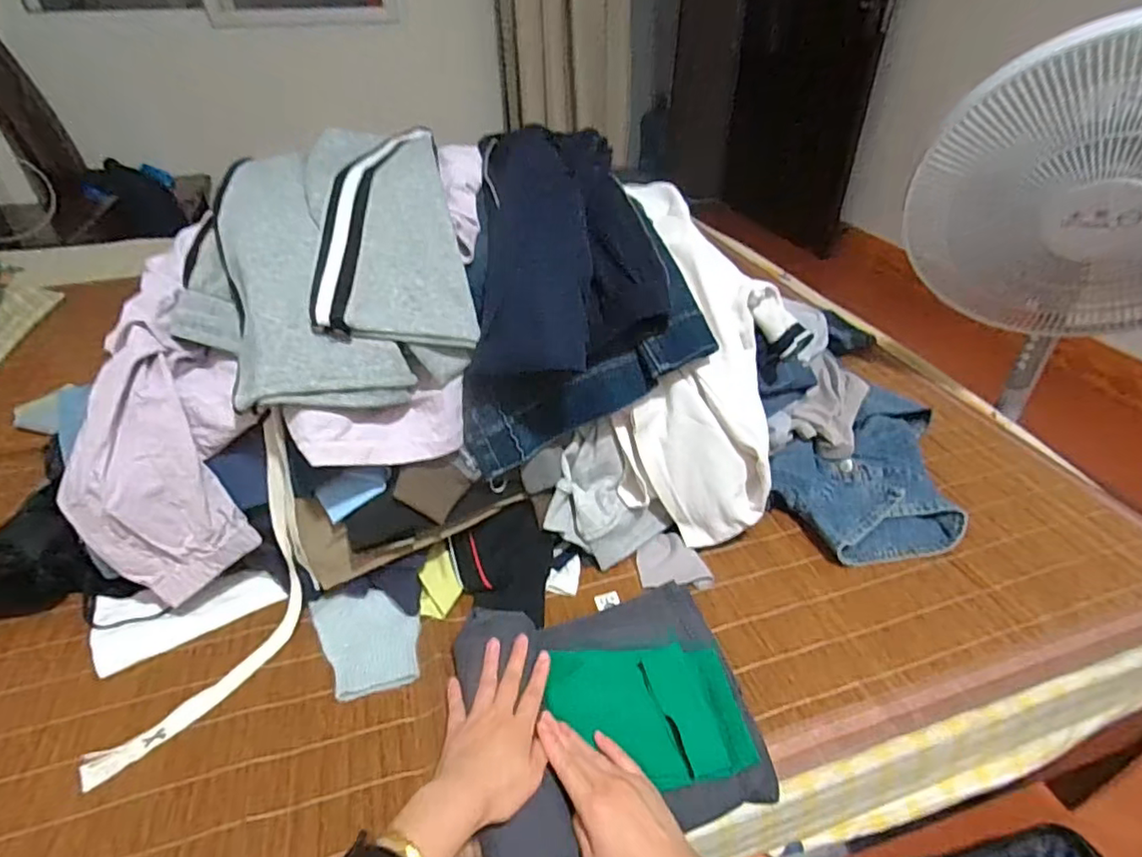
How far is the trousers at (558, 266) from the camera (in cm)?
65.2
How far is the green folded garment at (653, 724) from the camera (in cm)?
55.2
